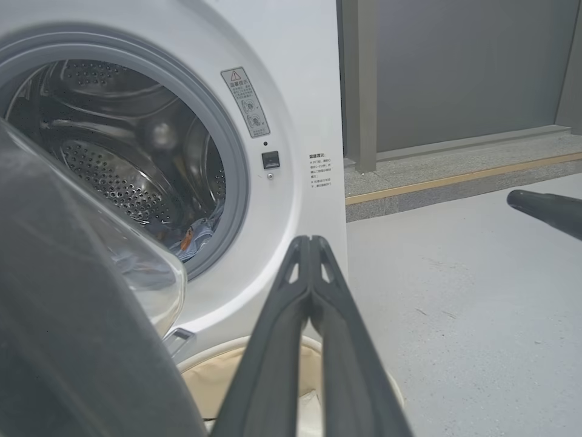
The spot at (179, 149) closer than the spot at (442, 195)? yes
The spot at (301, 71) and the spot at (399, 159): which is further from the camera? the spot at (399, 159)
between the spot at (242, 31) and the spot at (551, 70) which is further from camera the spot at (551, 70)
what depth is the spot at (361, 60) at approx. 139 centimeters
